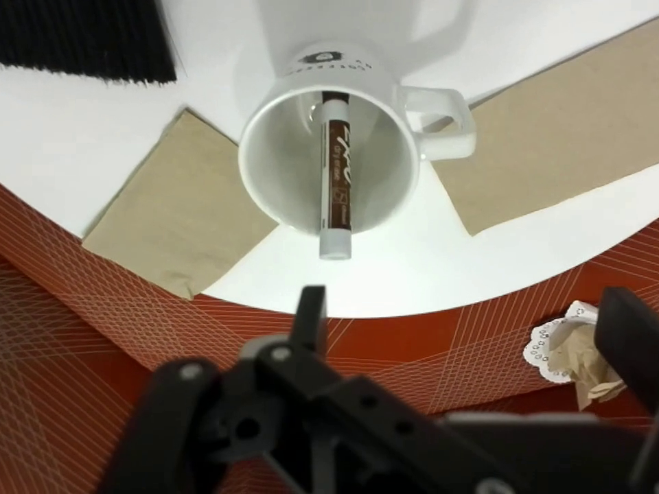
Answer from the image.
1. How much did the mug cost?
Can't tell from the photo.
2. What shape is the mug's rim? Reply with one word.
Round
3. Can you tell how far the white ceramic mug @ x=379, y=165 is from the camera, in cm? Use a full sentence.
The estimated depth of the white ceramic mug @ x=379, y=165 from the camera is 30.3 centimeters.
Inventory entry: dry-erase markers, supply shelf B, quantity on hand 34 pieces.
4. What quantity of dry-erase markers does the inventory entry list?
34 pieces
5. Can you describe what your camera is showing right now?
A white mug with a marker in it sits on a white surface among pieces of brown paper and black bristles, with a red-orange patterned surface below and part of a black gripper in the foreground.
